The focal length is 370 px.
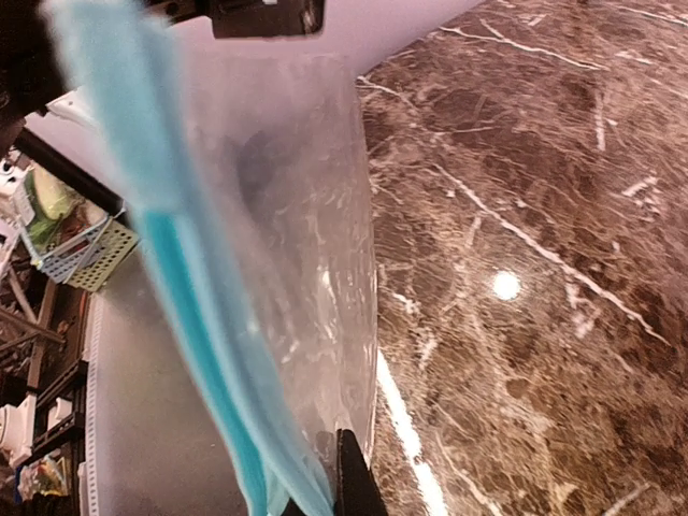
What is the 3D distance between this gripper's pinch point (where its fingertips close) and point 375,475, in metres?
0.200

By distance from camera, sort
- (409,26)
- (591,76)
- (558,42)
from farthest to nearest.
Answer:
1. (409,26)
2. (558,42)
3. (591,76)

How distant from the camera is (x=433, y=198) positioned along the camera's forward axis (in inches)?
13.83

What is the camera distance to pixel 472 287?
0.288m

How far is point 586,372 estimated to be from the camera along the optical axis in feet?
0.683

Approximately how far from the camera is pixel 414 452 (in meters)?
0.248

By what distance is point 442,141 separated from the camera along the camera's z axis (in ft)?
1.249

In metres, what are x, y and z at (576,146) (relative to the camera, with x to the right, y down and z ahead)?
(0.231, -0.107, 0.288)

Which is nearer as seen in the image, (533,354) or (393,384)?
(533,354)

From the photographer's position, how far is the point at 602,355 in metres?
0.206

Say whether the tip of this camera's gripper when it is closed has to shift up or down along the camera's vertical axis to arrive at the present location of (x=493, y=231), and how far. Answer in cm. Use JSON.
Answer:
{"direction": "up", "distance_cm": 7.5}

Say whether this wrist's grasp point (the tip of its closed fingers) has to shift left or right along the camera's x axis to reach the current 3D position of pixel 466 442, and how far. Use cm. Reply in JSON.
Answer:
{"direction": "right", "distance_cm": 9.5}

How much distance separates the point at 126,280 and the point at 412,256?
565mm

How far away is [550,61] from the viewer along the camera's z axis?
34.9 centimetres

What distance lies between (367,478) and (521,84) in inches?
17.16

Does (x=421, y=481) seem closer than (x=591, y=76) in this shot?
Yes

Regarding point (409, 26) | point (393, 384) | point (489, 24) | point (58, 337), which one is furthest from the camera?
point (58, 337)

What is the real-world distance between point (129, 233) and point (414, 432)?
64.1 centimetres

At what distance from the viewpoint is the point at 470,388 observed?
0.250 m

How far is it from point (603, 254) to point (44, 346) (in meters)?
3.703

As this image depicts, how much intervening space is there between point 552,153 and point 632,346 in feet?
0.634

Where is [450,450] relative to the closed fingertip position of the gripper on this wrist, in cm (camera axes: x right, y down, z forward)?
(8.5, 8.8, 14.1)

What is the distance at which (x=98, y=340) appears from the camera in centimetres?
60.2

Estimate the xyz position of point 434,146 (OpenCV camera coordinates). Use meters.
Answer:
(0.111, -0.123, 0.383)

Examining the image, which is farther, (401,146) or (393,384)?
(401,146)

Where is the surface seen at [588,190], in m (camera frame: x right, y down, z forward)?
(0.221, -0.059, 0.264)

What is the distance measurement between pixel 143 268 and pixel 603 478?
705mm
